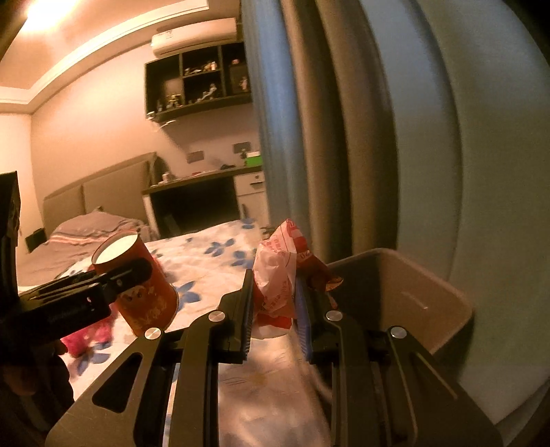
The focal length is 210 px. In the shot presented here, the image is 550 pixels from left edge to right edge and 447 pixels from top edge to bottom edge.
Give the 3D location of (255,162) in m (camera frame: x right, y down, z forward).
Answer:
(-0.156, -0.529, 1.758)

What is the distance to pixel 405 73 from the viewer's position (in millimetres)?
207

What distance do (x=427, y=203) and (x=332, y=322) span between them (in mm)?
285

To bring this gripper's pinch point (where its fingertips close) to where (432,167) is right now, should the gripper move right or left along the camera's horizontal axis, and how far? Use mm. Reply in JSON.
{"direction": "right", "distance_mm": 220}

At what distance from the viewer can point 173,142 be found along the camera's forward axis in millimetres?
1793

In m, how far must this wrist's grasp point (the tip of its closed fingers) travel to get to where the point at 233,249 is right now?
0.451

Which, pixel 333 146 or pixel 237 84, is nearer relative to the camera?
pixel 333 146

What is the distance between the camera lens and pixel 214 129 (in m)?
1.837

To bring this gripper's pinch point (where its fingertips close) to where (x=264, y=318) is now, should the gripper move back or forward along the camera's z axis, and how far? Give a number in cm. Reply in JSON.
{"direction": "back", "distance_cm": 1.9}

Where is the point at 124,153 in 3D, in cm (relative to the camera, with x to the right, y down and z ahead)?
(-152.4, -73.3, 169.2)

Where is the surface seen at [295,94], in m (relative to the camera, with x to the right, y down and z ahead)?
(0.061, -0.358, 0.502)

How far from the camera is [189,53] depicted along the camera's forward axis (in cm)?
133.0

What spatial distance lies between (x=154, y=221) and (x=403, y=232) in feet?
5.280

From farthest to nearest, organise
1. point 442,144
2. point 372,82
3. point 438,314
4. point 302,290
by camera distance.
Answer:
1. point 372,82
2. point 438,314
3. point 442,144
4. point 302,290

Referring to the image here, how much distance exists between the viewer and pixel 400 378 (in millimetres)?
44

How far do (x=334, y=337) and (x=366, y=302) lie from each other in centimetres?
38.2

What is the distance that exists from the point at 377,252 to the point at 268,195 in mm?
1069

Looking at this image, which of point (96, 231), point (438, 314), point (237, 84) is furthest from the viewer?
point (237, 84)

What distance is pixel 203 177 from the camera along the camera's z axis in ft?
4.751

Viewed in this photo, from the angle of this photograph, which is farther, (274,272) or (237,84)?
(237,84)

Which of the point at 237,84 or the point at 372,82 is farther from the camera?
the point at 237,84

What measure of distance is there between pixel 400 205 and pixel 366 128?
144 mm

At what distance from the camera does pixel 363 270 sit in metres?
0.371

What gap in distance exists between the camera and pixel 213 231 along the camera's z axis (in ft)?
2.306

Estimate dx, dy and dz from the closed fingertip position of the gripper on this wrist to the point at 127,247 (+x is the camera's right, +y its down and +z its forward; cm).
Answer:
(-11.8, -1.8, 1.2)

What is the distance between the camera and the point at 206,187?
163.4cm

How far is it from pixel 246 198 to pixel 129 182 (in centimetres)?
113.7
